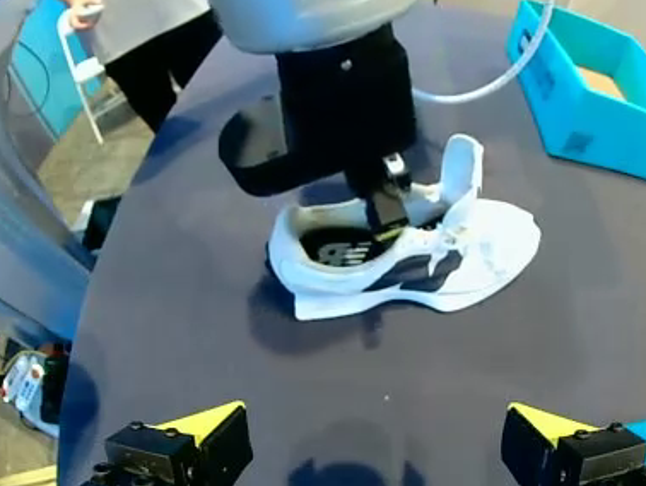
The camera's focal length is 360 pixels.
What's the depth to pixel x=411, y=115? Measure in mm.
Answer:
186mm
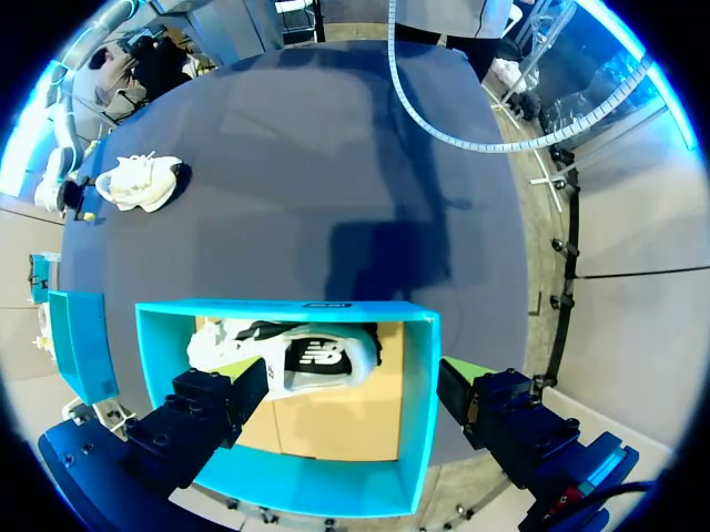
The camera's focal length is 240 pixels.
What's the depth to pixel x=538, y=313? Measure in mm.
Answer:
1083mm
